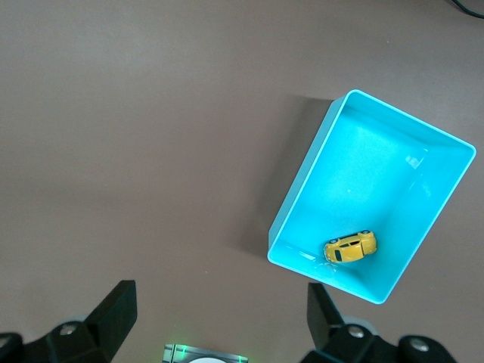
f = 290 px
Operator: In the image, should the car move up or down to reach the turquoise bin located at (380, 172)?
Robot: Up.
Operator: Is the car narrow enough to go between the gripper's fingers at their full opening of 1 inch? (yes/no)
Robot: No.
